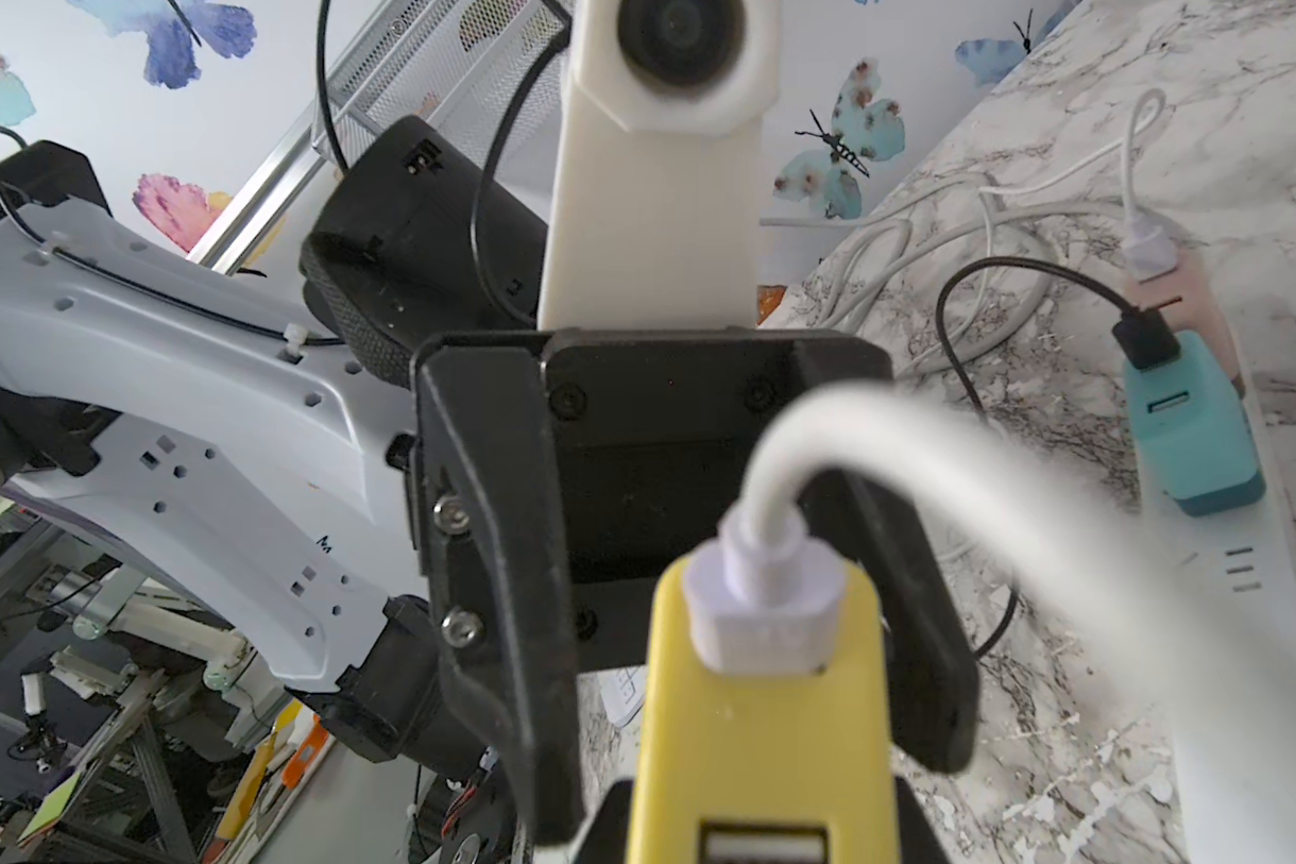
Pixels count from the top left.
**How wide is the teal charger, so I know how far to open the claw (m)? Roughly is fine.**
0.03

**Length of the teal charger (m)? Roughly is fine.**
0.05

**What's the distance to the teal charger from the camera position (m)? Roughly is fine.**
0.23

